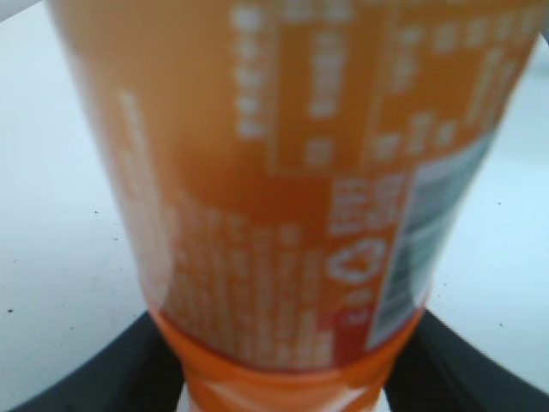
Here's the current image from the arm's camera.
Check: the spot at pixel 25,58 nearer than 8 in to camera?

No.

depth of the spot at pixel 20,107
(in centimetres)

29.8

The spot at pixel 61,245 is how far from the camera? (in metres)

0.214

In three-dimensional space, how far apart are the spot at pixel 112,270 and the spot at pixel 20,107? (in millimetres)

168

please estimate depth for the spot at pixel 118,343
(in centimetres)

8.6

